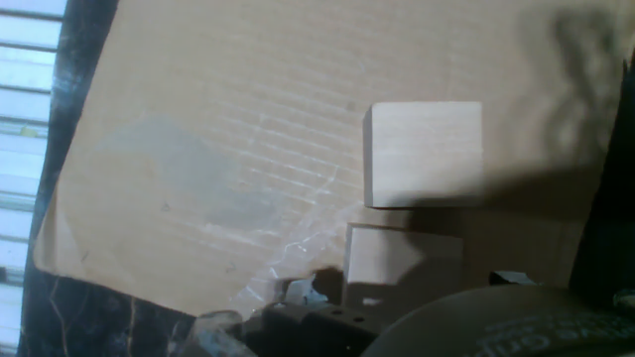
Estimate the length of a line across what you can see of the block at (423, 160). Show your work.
Real size ≈ 4.8 cm
Edges: (423, 102), (423, 205)
Size in the image = 205 − 102 = 103 px
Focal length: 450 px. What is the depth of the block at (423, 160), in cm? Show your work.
Depth = focal length × real size ÷ size in the image = 450 × 4.8 ÷ 103 = 21.0 cm
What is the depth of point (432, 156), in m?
0.206
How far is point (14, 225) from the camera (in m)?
0.268
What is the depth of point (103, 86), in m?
0.264
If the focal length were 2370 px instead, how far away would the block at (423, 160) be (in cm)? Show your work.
Depth = focal length × real size ÷ size in the image = 2370 × 4.8 ÷ 103 = 110.4 cm
